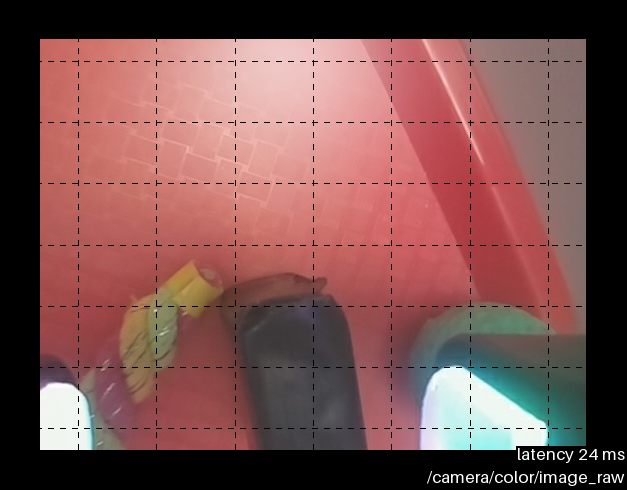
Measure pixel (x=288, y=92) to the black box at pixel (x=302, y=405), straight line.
8.8 cm

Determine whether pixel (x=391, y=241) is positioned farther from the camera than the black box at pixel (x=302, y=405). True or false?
True

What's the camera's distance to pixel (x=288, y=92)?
13.0 cm

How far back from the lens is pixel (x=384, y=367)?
14.4 cm

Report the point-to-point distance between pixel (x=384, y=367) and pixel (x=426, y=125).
7.7 cm

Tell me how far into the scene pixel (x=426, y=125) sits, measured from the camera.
14.0 cm

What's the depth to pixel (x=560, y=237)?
15.5 cm

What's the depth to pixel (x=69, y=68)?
11.1 cm

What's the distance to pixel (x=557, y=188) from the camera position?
15.3 cm

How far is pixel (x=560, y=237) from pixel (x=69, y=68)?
16.4 cm

